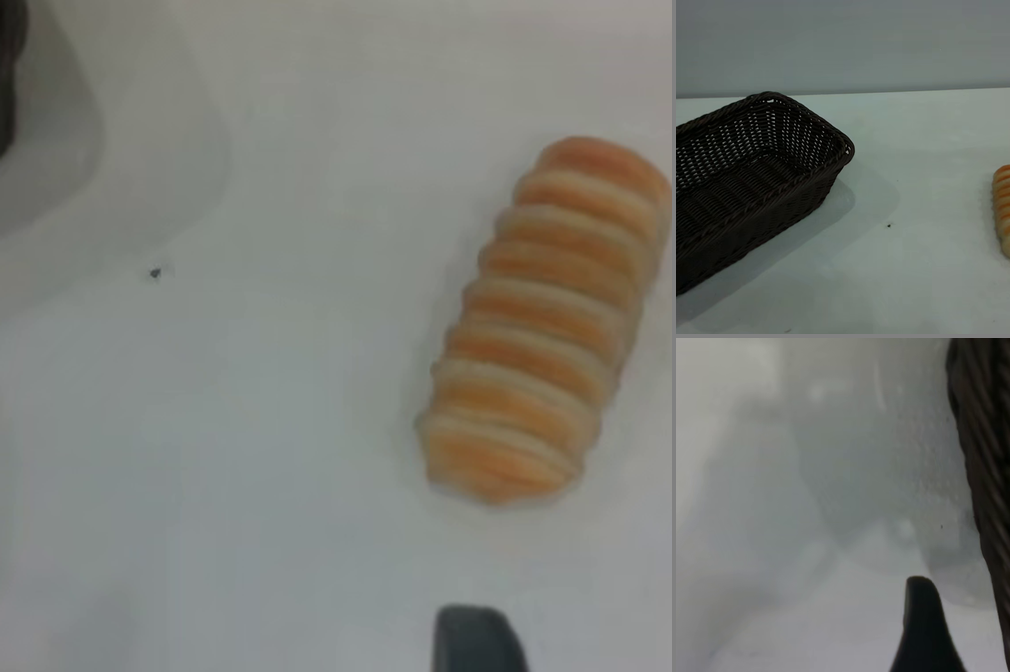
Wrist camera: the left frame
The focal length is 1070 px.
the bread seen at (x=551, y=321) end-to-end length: 141 millimetres.
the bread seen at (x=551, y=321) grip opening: 62 millimetres.
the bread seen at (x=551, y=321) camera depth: 378 millimetres.
